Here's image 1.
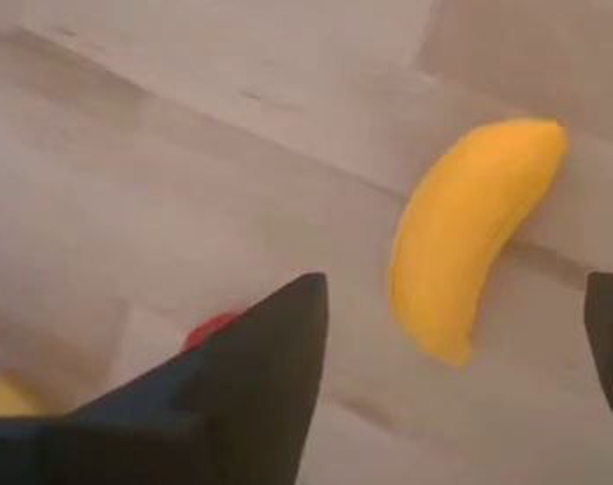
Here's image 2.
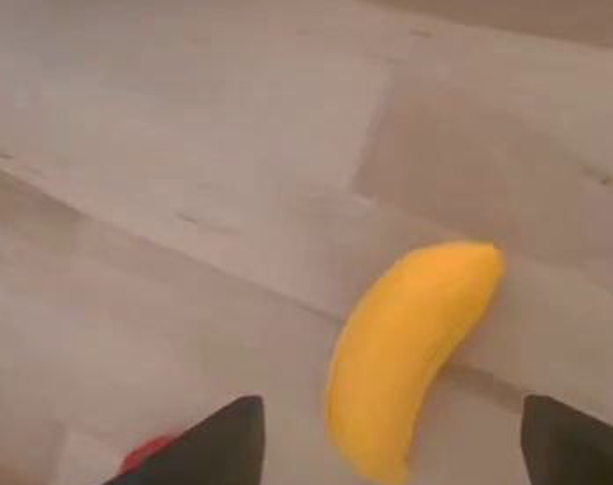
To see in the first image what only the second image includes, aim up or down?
up

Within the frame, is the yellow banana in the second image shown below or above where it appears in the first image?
below

